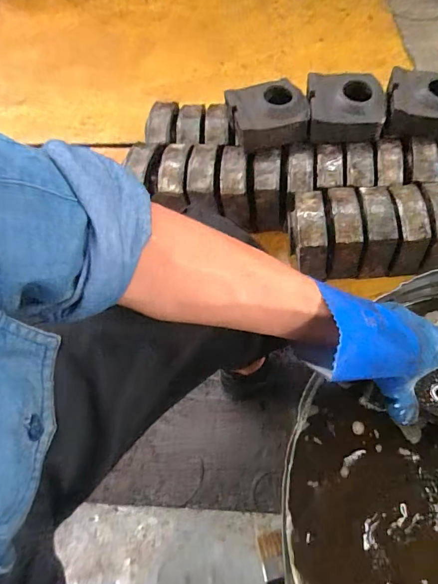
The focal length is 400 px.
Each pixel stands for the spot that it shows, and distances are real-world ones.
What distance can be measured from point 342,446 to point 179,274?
1.110 ft

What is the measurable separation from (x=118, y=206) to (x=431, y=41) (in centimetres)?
172.4

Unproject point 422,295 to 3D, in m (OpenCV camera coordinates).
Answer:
(0.310, 0.005, 0.553)

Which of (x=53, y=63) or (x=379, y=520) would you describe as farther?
(x=53, y=63)

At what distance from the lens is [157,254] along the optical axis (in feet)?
1.08

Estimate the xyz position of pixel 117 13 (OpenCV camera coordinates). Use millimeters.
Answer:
(-403, -1199, 1870)

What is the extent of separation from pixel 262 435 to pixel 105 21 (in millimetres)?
1878

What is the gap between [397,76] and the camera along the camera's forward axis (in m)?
0.94

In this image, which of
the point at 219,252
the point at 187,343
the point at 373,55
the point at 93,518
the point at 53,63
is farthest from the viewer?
the point at 53,63

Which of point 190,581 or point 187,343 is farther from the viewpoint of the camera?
point 190,581

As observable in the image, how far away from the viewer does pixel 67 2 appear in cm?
196.2

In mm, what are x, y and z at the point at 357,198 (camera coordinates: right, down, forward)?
(335, -220, 898)

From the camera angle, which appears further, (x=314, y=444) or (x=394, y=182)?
(x=394, y=182)

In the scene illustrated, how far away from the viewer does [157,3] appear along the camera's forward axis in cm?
178.0

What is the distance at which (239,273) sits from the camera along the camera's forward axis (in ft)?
1.13

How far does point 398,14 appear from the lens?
5.177ft

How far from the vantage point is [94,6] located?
1919 millimetres

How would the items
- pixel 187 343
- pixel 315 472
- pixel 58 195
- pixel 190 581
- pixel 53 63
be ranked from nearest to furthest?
1. pixel 58 195
2. pixel 187 343
3. pixel 315 472
4. pixel 190 581
5. pixel 53 63

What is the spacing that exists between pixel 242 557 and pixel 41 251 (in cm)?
69.3

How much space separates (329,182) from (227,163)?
0.849ft

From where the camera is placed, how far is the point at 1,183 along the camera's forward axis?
254mm

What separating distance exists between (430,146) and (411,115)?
0.09m

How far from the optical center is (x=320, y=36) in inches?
63.64
